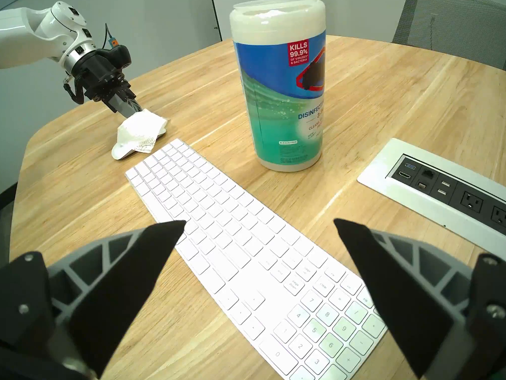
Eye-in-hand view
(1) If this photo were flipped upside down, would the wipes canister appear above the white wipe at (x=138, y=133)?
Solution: No
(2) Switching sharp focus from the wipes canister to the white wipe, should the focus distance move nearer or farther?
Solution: Farther
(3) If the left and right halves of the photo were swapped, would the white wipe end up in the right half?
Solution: Yes
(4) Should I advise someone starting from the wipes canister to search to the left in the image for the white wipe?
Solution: Yes
